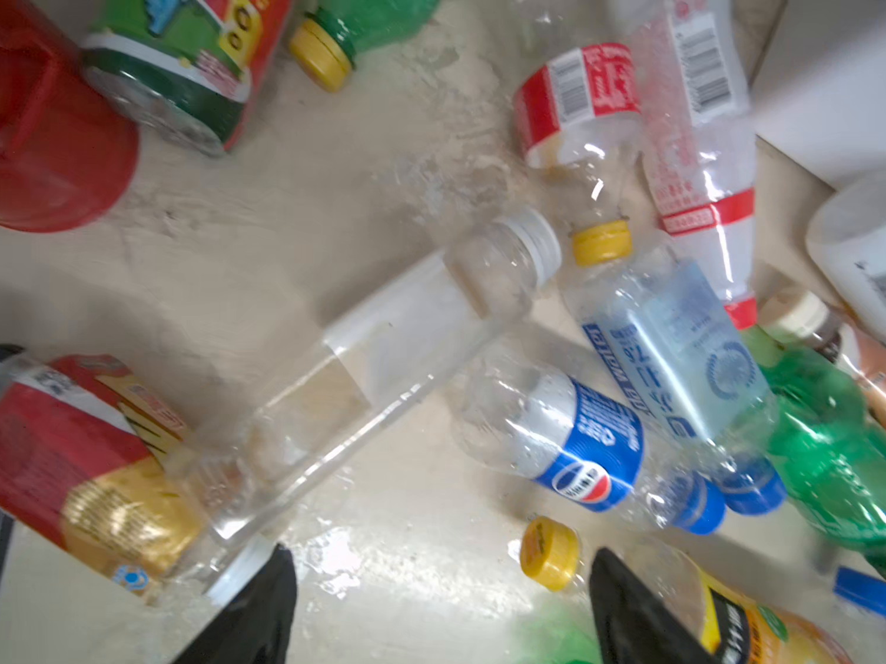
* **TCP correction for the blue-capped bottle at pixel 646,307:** 102 millimeters right, 13 millimeters up
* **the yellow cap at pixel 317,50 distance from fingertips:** 224 millimeters
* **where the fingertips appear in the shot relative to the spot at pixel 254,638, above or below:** above
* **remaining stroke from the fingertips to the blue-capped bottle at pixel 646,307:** 124 millimeters
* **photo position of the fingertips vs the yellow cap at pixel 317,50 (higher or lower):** lower
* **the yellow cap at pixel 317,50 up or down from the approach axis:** up
